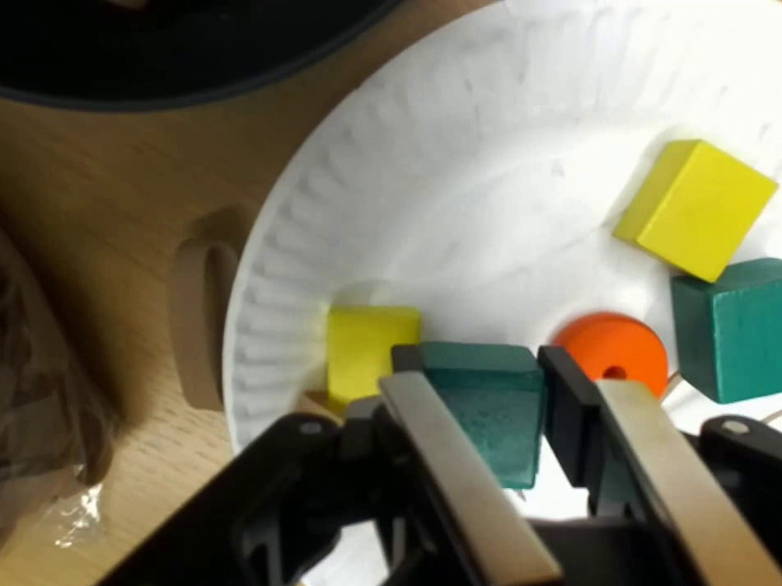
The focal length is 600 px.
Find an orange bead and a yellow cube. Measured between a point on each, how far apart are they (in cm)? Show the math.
Orange bead: at (607, 340), depth ~ 18.1 cm
Yellow cube: at (368, 345), depth ~ 17.7 cm
Difference in the image plane ~ 7.2 cm
Depth difference = 18.1 - 17.7 = 0.4 cm
Total distance = sqrt(difference in the image plane**2 + depth difference**2) = sqrt(7.2**2 + 0.4**2) = 7.2 cm
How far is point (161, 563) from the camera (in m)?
0.08
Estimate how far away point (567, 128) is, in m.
0.17
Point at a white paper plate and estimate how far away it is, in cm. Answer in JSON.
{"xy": [468, 213], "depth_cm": 18.1}
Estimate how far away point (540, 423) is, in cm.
15.5
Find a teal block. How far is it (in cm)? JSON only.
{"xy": [488, 429], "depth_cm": 15.5}
